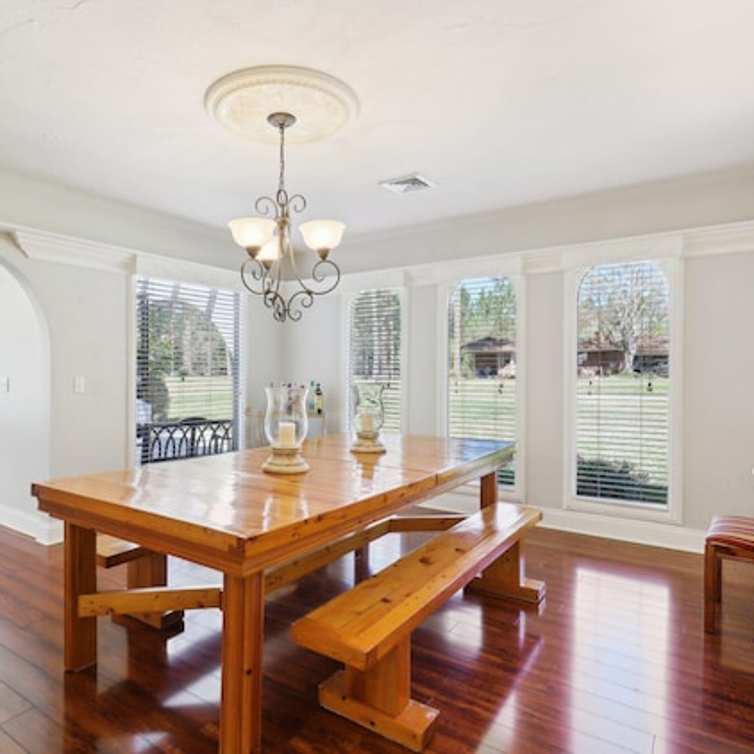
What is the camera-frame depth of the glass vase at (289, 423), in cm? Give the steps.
Edges: (286, 383), (285, 475)
Real span across the view ≈ 39.6 cm
Apparent span = sqrt((286 - 285)^2 + (475 - 383)^2) = 92 px
Focal length ≈ 550 px
Depth = focal length * real span / apparent span = 550 * 39.6 / 92 = 236.7 cm
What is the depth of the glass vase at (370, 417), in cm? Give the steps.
Edges: (368, 381), (368, 453)
Real span across the view ≈ 40.4 cm
Apparent span = 453 - 381 = 72 px
Depth = focal length * real span / apparent span = 550 * 40.4 / 72 = 308.6 cm
